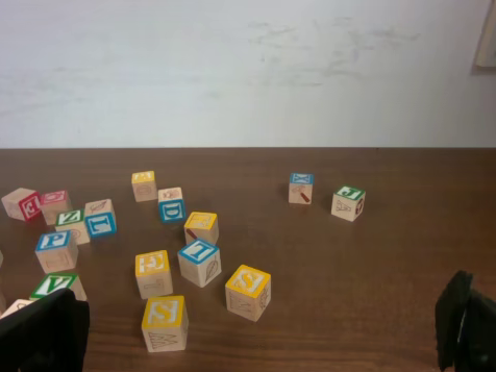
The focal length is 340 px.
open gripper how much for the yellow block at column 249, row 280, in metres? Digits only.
0.030
